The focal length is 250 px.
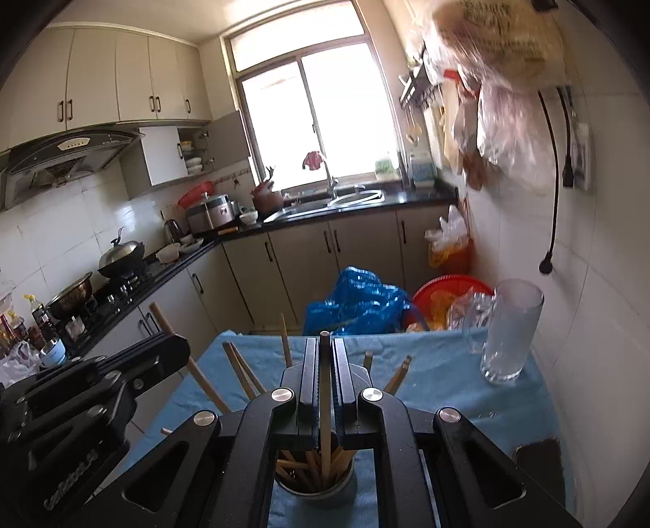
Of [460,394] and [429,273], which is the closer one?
[460,394]

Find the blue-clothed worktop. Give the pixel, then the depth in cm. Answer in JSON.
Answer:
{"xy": [439, 366], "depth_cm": 37.6}

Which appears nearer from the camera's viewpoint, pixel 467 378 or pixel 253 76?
pixel 467 378

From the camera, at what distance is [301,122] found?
163.8 centimetres

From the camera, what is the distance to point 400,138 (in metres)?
1.43

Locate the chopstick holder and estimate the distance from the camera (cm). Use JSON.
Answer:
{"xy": [313, 485], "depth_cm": 19.1}

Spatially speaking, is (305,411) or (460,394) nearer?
(305,411)

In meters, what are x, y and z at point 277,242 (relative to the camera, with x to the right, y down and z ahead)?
(-0.251, -0.224, 1.440)

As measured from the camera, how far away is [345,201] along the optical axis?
1459 mm

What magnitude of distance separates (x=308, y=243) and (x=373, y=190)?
1.940 feet

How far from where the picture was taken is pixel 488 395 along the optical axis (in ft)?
0.94

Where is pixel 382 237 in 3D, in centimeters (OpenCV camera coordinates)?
(32.8, -22.9, 128.7)

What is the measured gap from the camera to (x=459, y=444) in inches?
2.03

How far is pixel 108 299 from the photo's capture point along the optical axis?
0.85 m

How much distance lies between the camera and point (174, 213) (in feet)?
5.62

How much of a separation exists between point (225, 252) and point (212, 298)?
1.083ft

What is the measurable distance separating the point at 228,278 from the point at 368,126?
1.47 meters

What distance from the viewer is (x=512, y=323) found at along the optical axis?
259 mm

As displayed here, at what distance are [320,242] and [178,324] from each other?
889 mm
